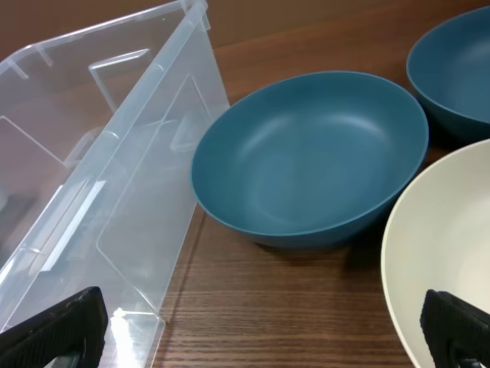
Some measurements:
The z-distance from the camera to the blue bowl at pixel [308, 156] is 334 mm.
The lateral offset of the blue bowl at pixel [308, 156] from the gripper fingertips is 35 mm right.
